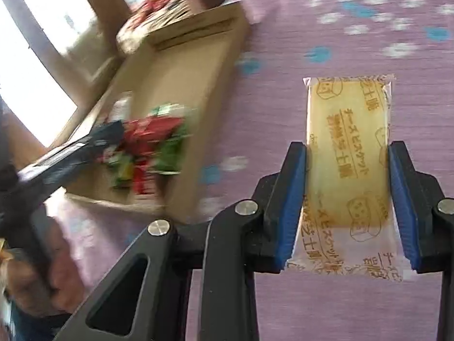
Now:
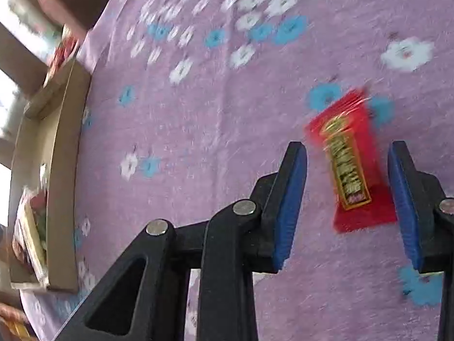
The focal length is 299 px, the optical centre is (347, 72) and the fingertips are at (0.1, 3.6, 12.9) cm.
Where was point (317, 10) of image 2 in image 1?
out of view
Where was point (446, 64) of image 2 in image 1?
out of view
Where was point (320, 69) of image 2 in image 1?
out of view
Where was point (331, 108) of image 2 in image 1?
out of view
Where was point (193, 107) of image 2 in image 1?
[422, 81]
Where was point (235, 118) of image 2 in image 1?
out of view
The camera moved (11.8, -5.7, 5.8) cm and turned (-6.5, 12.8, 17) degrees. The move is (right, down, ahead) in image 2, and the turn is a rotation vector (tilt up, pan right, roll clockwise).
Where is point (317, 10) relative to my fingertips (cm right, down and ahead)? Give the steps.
In image 1: out of view, so can't triangulate
Estimated depth ~ 21.1 cm
Right of the camera = (x - centre x) * depth / focal length = (317 - 347) * 21.1 / 299 = -2.1 cm
Down from the camera = (y - centre y) * depth / focal length = (10 - 72) * 21.1 / 299 = -4.4 cm
Offset = (right, down, depth) - fingertips = (-2.1, -4.4, 21.1) - (0.1, 3.6, 12.9) = (-2.2, -8.0, 8.2) cm
Between the fingers? no
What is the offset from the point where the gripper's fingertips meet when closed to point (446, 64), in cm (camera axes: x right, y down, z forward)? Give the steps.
In image 1: out of view, so can't triangulate
Estimated depth ~ 15.5 cm
Right of the camera ~ 5.3 cm
Down from the camera ~ -0.4 cm
Offset = (right, down, depth) - fingertips = (5.3, -0.4, 15.5) - (0.1, 3.6, 12.9) = (5.2, -4.0, 2.6) cm
Between the fingers? no
